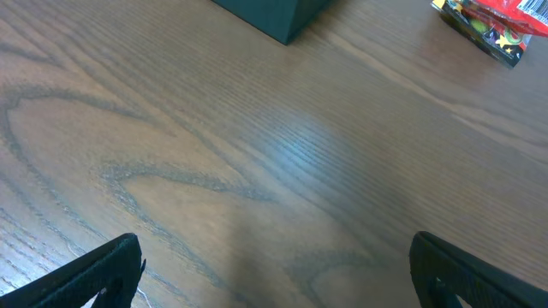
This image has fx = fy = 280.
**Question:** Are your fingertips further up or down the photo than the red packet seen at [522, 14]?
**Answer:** down

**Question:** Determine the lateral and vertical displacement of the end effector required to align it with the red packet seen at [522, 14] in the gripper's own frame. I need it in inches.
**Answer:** right by 10.7in; up by 3.3in

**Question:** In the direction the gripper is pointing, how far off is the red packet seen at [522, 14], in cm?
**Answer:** 26.8cm

